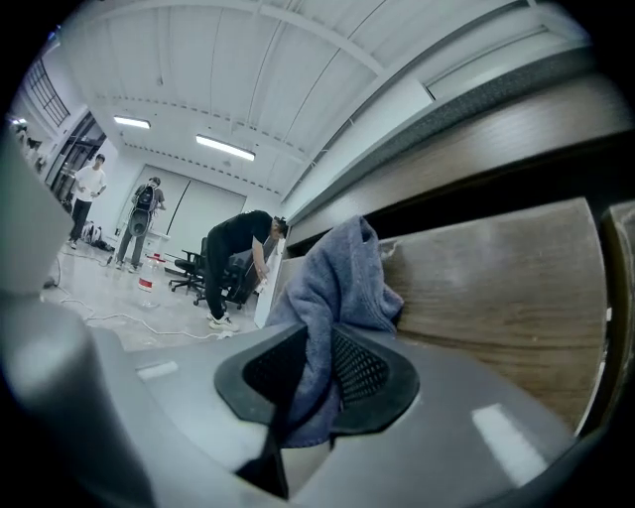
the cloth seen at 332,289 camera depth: 0.1 meters
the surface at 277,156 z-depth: 2.5 meters
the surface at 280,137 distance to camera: 2.1 meters
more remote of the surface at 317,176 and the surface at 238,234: the surface at 317,176
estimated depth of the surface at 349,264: 0.1 meters
